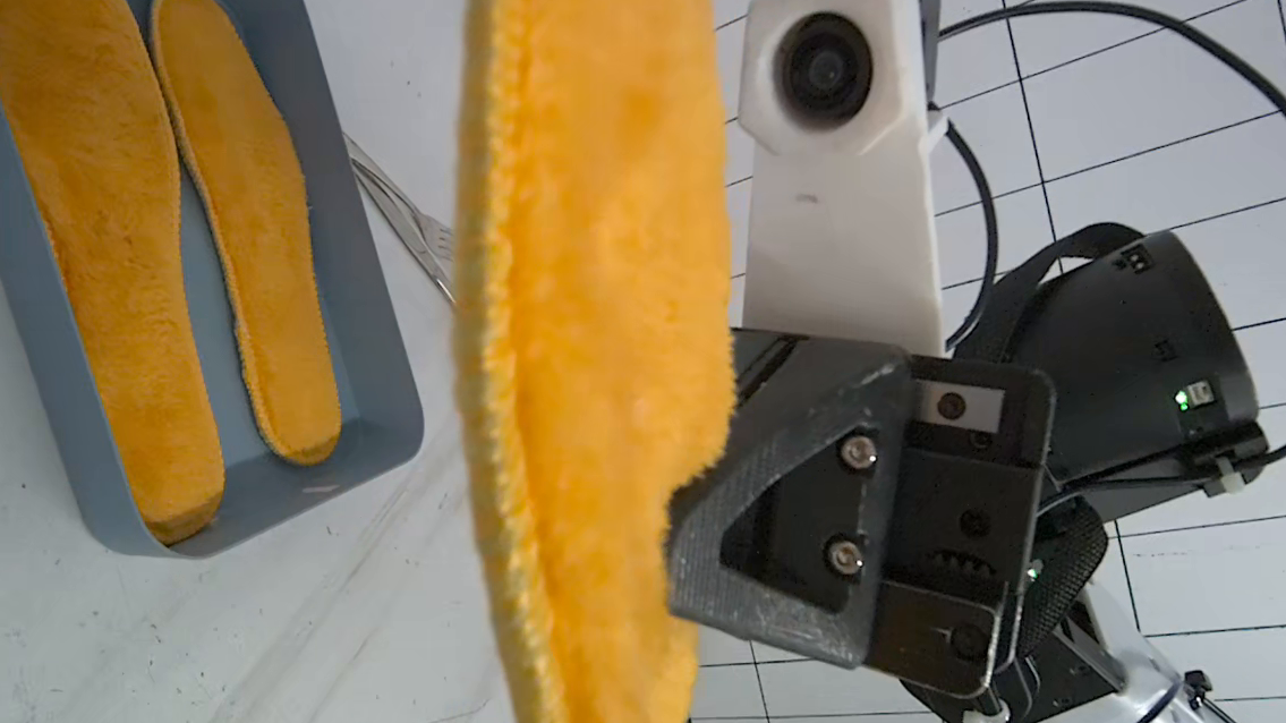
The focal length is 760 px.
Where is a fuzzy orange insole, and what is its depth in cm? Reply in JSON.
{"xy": [54, 19], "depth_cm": 31.0}
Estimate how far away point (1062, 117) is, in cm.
63.9
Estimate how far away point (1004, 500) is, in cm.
14.2
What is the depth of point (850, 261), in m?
0.149
